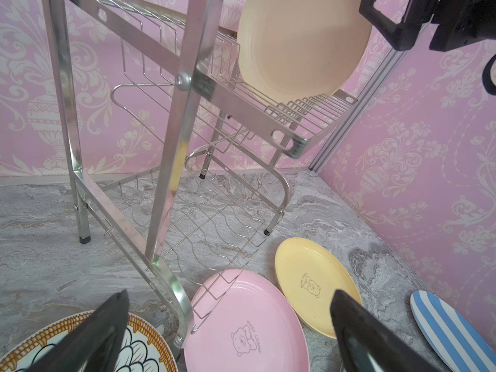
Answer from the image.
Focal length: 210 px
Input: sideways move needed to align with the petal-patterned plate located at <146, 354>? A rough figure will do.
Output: Left 4 in.
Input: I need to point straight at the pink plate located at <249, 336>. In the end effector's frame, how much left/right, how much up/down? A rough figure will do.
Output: Right 1 in / down 11 in.
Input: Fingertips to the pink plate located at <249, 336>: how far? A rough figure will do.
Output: 12 in.
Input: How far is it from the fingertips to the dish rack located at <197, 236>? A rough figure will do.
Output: 14 in.
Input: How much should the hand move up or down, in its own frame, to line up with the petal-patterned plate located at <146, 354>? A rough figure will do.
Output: Down 8 in.
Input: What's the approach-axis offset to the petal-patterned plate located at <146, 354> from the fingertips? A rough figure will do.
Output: 3 in.
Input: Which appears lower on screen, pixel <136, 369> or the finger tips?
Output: Pixel <136, 369>.
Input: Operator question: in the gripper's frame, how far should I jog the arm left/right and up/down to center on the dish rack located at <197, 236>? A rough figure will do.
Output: Left 3 in / down 8 in.
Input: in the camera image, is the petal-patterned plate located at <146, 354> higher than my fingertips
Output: No.
